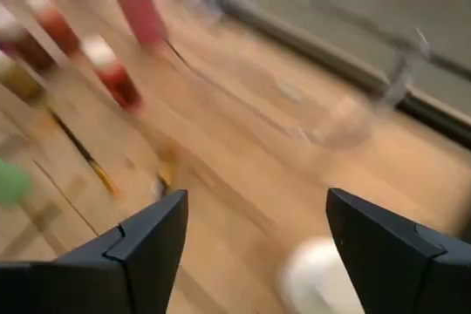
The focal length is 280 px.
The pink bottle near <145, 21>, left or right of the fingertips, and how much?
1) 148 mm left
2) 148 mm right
1
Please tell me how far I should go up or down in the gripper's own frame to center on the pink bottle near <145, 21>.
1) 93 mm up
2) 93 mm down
1
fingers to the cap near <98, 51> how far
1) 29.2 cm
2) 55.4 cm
1
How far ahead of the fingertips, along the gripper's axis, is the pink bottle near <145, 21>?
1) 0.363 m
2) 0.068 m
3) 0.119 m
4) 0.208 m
1
